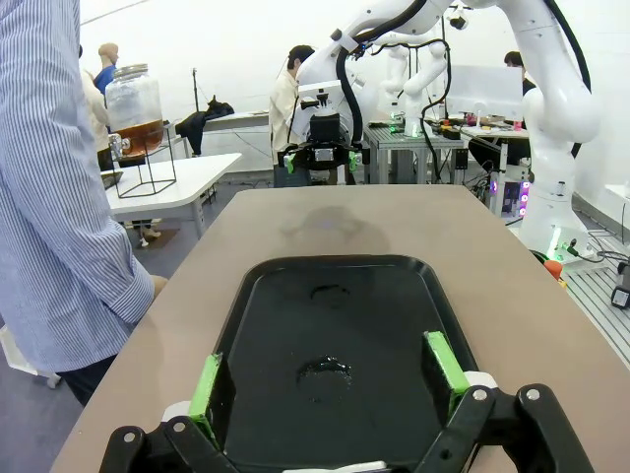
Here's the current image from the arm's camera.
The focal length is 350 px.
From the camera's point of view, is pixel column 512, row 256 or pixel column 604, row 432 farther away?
pixel column 512, row 256

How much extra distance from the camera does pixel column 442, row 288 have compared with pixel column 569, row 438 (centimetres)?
37.1

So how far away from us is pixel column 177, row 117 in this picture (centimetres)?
352.0

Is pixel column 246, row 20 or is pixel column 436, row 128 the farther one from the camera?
pixel column 246, row 20

